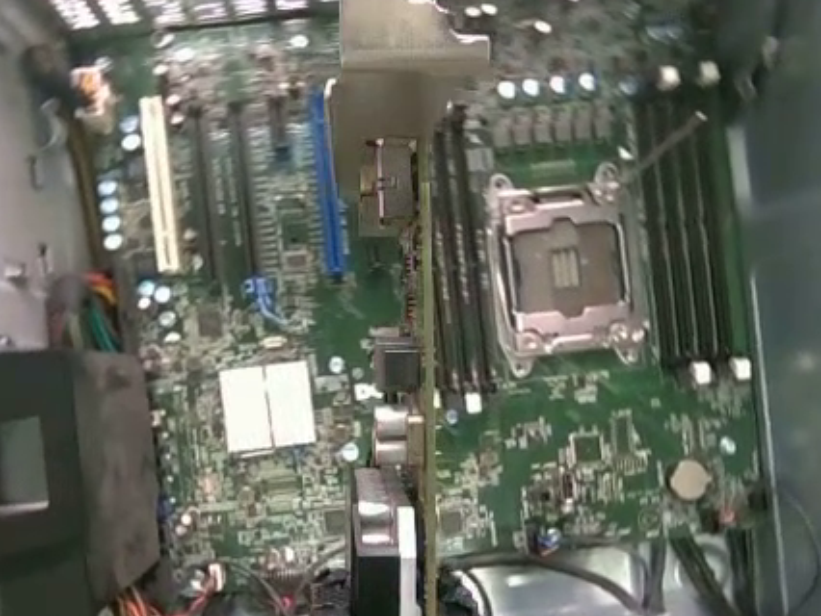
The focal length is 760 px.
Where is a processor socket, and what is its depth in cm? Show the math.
Location: (557, 243)
Edge pixels: (559, 191), (574, 352)
Span in pixels = √((574 − 559)² + (352 − 191)²) = 162 px
Real span ≈ 8.2 cm
Depth = focal length × real span ÷ span in pixels = 760 × 8.2 ÷ 162 = 38.5 cm
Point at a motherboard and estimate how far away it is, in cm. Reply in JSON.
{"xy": [596, 407], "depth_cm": 38.8}
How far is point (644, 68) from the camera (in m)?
0.386
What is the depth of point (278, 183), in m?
0.384
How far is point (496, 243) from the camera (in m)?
0.384
